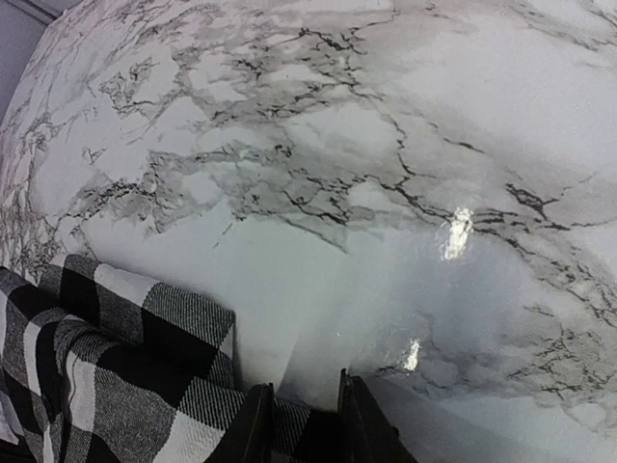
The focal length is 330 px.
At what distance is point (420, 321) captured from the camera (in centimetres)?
9.4

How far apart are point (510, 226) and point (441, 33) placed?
0.257 feet

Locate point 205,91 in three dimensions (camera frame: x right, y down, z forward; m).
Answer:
(-0.047, -0.069, 0.152)

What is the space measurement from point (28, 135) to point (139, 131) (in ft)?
0.813

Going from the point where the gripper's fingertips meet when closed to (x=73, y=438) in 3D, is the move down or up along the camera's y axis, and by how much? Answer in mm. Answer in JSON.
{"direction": "down", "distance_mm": 40}

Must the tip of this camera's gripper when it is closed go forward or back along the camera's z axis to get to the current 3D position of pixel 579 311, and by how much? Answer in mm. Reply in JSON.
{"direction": "back", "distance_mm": 21}

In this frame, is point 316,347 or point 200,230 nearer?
point 316,347

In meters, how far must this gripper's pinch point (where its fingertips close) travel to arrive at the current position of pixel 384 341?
0.030

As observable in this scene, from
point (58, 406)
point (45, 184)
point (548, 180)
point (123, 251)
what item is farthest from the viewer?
point (45, 184)

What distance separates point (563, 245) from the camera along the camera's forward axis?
0.258ft

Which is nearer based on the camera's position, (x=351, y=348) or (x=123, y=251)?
(x=351, y=348)

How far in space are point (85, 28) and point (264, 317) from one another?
1.250 ft

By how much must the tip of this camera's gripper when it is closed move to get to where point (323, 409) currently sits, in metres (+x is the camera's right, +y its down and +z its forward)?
(0.006, 0.008, 0.006)

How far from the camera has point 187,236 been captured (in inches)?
5.42

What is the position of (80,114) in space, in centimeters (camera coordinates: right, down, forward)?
(-17.6, -9.2, 21.5)

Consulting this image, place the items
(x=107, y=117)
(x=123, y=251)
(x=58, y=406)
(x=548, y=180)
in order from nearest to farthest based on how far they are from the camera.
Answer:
(x=548, y=180), (x=58, y=406), (x=123, y=251), (x=107, y=117)

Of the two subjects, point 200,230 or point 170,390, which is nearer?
point 170,390

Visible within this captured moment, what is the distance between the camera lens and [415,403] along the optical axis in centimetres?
8.9

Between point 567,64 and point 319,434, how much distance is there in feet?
0.500

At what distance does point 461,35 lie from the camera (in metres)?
0.103

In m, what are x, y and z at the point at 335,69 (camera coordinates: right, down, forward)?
(0.014, -0.064, 0.122)

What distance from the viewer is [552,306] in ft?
0.253

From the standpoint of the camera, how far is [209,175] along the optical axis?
0.139 metres

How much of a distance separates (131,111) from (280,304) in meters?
0.153

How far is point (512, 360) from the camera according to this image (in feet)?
0.260

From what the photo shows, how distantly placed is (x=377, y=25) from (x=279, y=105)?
55 millimetres

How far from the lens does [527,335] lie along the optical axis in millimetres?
79
